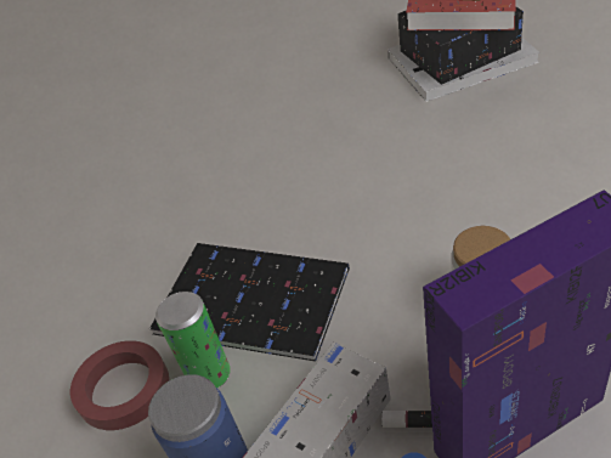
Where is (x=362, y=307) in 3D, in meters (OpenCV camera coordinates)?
(0.075, 0.103, 0.950)

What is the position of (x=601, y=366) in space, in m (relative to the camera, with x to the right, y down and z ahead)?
(0.310, 0.144, 0.735)

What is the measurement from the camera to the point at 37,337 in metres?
1.007

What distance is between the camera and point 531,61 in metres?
1.259

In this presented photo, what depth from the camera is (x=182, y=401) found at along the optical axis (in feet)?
2.429

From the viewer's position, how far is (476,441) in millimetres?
694

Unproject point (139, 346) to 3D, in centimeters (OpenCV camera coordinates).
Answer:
(-20.4, 14.7, 93.6)

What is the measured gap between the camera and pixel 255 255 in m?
1.029

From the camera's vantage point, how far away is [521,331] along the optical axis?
60.0 cm

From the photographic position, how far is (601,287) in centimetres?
62.3

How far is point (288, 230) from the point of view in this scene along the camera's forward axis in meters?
1.072

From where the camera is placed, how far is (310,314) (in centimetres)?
94.2
